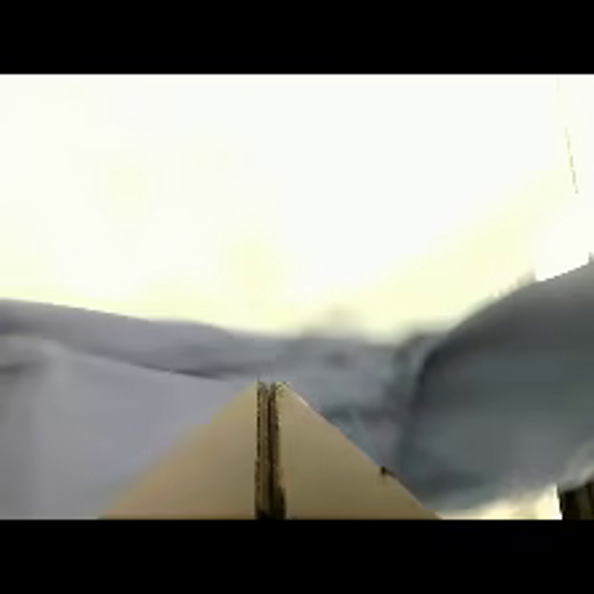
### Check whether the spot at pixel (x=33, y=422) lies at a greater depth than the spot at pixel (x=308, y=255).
no

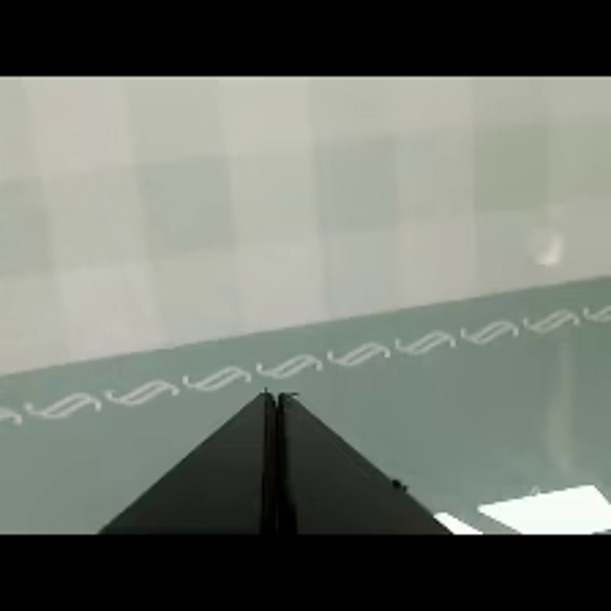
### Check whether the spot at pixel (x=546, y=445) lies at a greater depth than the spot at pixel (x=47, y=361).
yes

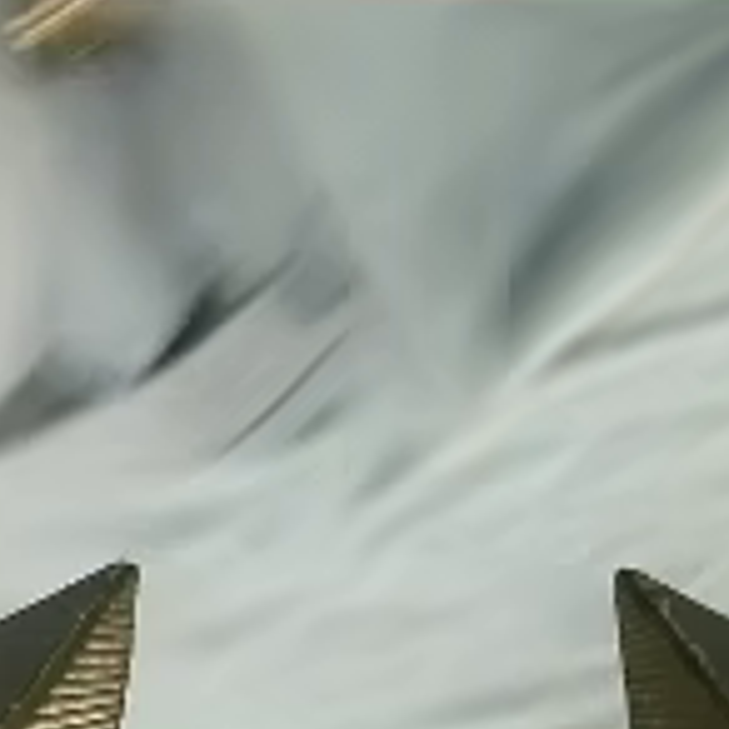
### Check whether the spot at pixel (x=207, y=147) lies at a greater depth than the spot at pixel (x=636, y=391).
no

